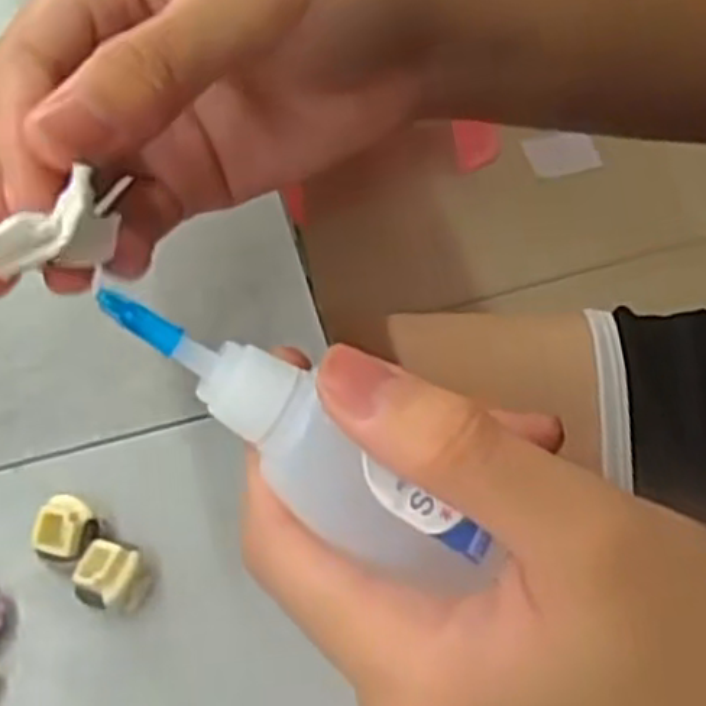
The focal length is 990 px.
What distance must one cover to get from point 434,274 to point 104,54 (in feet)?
0.856

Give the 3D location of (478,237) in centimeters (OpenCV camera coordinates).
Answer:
(5.5, -5.1, 43.1)

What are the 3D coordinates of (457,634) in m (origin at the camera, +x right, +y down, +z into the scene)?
(0.018, 0.047, 0.175)

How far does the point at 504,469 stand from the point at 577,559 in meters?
0.019

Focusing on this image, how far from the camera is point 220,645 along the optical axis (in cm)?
23.7

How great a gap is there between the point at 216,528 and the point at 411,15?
0.137 metres

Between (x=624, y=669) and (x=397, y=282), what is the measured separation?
27.4cm

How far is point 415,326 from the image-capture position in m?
0.433

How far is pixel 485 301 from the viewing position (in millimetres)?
438

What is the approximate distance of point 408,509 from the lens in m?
0.188

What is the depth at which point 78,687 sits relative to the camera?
23.3 centimetres

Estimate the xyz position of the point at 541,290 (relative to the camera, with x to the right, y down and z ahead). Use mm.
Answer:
(84, -29, 439)

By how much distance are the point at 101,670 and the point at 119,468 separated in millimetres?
51

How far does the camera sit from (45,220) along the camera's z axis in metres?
0.176

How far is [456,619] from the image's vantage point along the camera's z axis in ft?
0.581

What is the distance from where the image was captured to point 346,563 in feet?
0.610

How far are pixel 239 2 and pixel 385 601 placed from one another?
0.120m

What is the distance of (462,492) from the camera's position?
17.5cm
